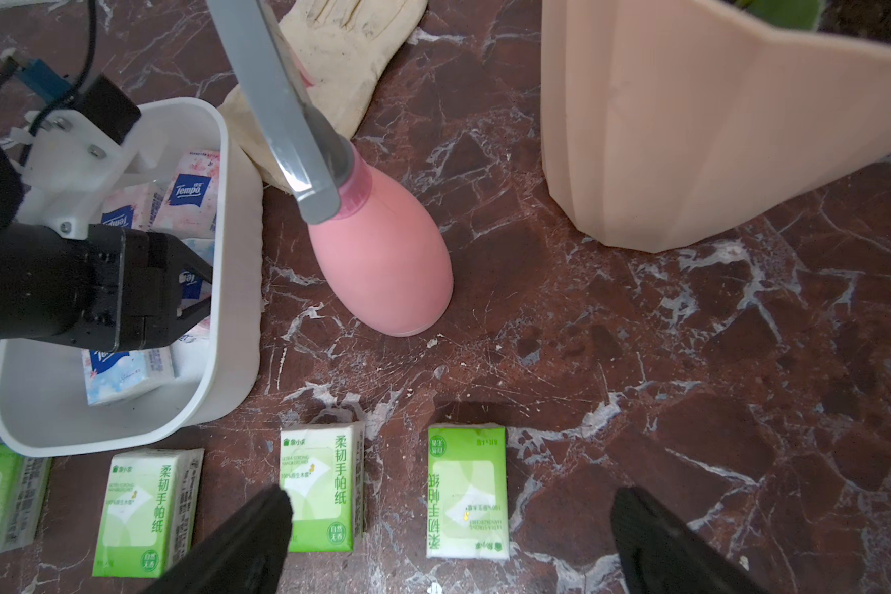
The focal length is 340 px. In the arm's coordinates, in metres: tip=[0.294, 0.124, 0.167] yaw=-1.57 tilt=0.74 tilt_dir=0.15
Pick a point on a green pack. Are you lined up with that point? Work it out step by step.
Green pack: at (467, 448)
Spot straight below the gripper: (480, 444)
Offset right in the picture ≈ -0.009 m
Offset up in the picture ≈ -0.002 m
Picture right, in the arm's axes = (cos(yaw), sin(yaw)) = (cos(-1.57), sin(-1.57)) = (0.001, -1.000)
Picture up, in the arm's axes = (-sin(yaw), cos(yaw)) = (1.000, 0.001)
Move = offset right * picture right + offset up * picture up = -0.009 * (0.001, -1.000) + (-0.002) * (1.000, 0.001) = (-0.002, 0.009) m
Goal = tip + move = (0.294, 0.124) + (-0.002, 0.009) = (0.292, 0.133) m
Length of the move = sqrt((-0.002)^2 + 0.009^2) = 0.009 m
Lined up (within 0.02 m)? 0.009 < 0.02, so yes
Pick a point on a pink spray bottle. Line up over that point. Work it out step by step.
Pink spray bottle: at (376, 238)
Spot straight below the gripper: (480, 444)
Offset right in the picture ≈ -0.044 m
Offset up in the picture ≈ 0.096 m
Picture right, in the arm's axes = (cos(yaw), sin(yaw)) = (cos(-1.57), sin(-1.57)) = (0.001, -1.000)
Picture up, in the arm's axes = (-sin(yaw), cos(yaw)) = (1.000, 0.001)
Move = offset right * picture right + offset up * picture up = -0.044 * (0.001, -1.000) + 0.096 * (1.000, 0.001) = (0.096, 0.044) m
Goal = tip + move = (0.294, 0.124) + (0.096, 0.044) = (0.390, 0.168) m
Length of the move = sqrt(0.096^2 + 0.044^2) = 0.106 m
Lined up before the move (within 0.02 m)? 0.106 >= 0.02, so no
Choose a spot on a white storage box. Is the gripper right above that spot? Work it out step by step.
White storage box: at (218, 360)
Spot straight below the gripper: (480, 444)
Offset right in the picture ≈ -0.169 m
Offset up in the picture ≈ 0.048 m
Picture right, in the arm's axes = (cos(yaw), sin(yaw)) = (cos(-1.57), sin(-1.57)) = (0.001, -1.000)
Picture up, in the arm's axes = (-sin(yaw), cos(yaw)) = (1.000, 0.001)
Move = offset right * picture right + offset up * picture up = -0.169 * (0.001, -1.000) + 0.048 * (1.000, 0.001) = (0.048, 0.169) m
Goal = tip + move = (0.294, 0.124) + (0.048, 0.169) = (0.342, 0.293) m
Length of the move = sqrt(0.048^2 + 0.169^2) = 0.176 m
Lined up (within 0.02 m)? 0.176 >= 0.02, so no
